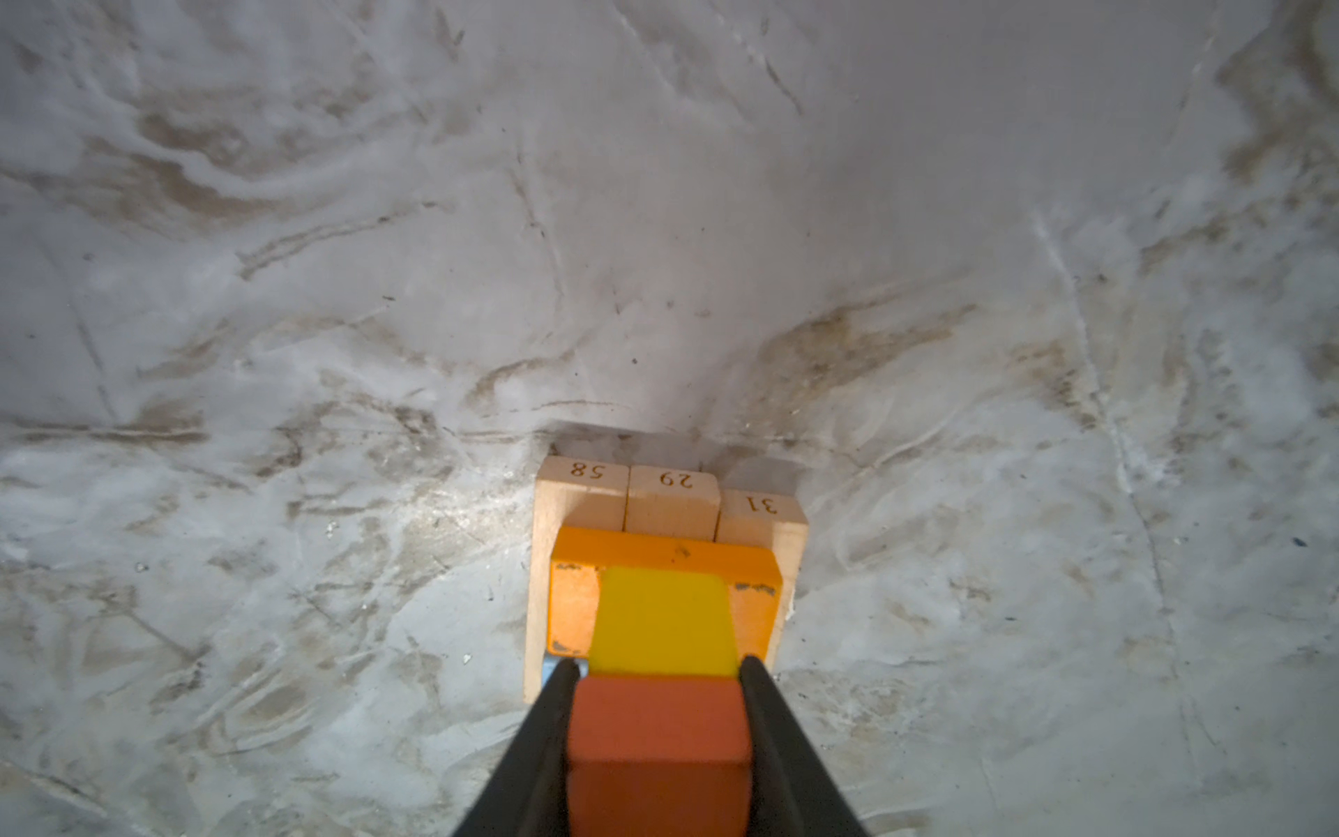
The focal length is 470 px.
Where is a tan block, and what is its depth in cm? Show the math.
Position in the image: (671, 501)
Edge pixels: (627, 498), (720, 507)
Span in the image = sqrt((720 - 627)**2 + (507 - 498)**2) = 93 px
Actual span ~ 2.5 cm
Depth = focal length * actual span / span in the image = 470 * 2.5 / 93 = 12.6 cm
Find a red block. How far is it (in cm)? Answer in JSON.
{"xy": [660, 740], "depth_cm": 7.5}
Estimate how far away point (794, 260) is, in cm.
11.8
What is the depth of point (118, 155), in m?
0.110
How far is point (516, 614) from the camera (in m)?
0.154
